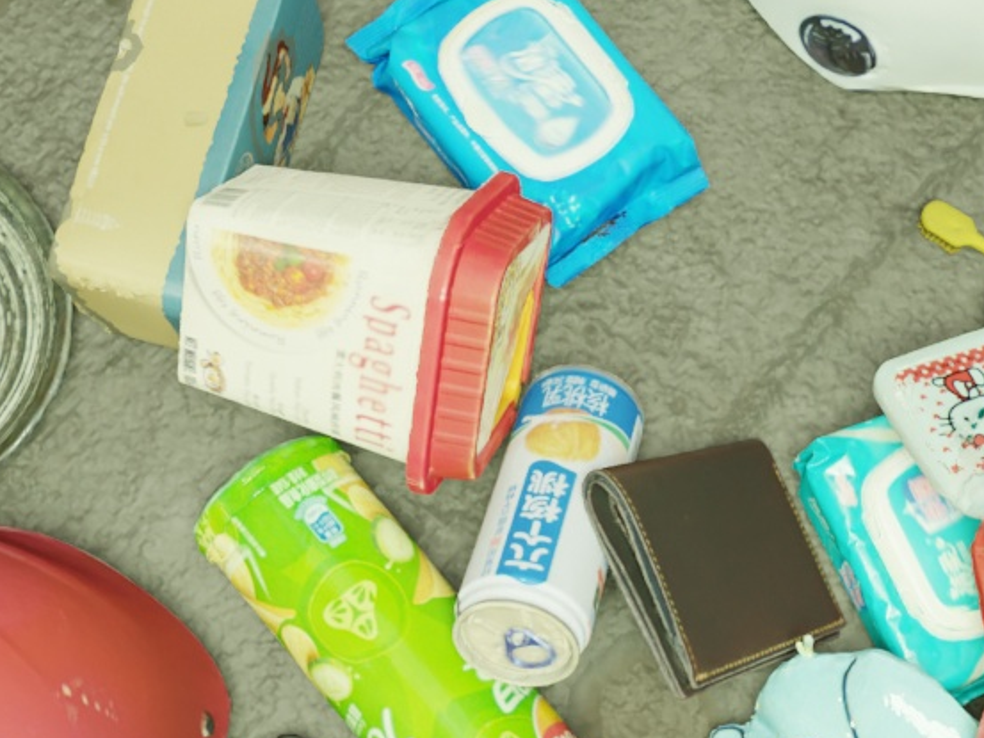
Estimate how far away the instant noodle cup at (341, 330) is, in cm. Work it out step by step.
Opposite edges: (178, 328), (537, 328)
Actual span ≈ 14.4 cm
Span in pixels = 537 - 178 = 359 px
Focal length ≈ 1630 px
Depth = focal length · actual span / span in pixels = 1630 · 14.4 / 359 = 65.4 cm
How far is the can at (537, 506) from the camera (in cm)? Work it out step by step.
Opposite edges: (588, 368), (506, 683)
Actual span ≈ 13.1 cm
Span in pixels = √((588 - 506)² + (683 - 368)²) = 325 px
Depth = focal length · actual span / span in pixels = 1630 · 13.1 / 325 = 65.7 cm
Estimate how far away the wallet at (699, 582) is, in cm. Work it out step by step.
Opposite edges: (662, 457), (758, 667)
Actual span ≈ 9.5 cm
Span in pixels = √((758 - 662)² + (667 - 457)²) = 231 px
Depth = focal length · actual span / span in pixels = 1630 · 9.5 / 231 = 67.0 cm
